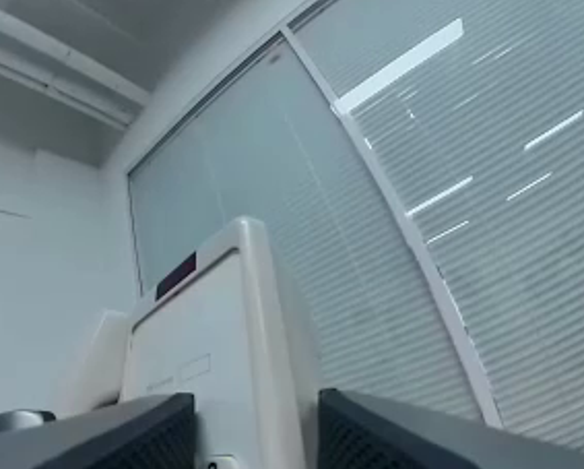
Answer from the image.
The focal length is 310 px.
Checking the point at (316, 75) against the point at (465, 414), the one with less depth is the point at (465, 414).
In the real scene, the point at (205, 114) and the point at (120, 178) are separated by 65 centimetres, point to point.
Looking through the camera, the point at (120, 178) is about 155 centimetres away.
